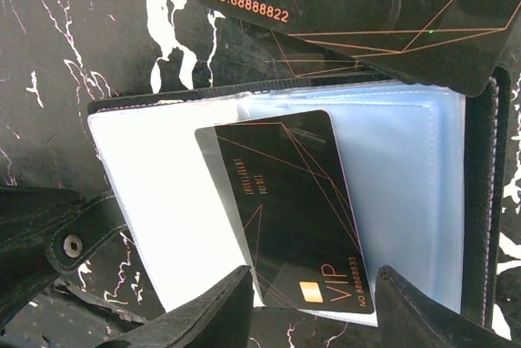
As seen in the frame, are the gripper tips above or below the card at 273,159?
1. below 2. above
1
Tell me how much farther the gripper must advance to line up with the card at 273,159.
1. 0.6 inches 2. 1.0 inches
2
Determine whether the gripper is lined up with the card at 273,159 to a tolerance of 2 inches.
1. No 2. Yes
2
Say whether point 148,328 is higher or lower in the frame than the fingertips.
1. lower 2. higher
1
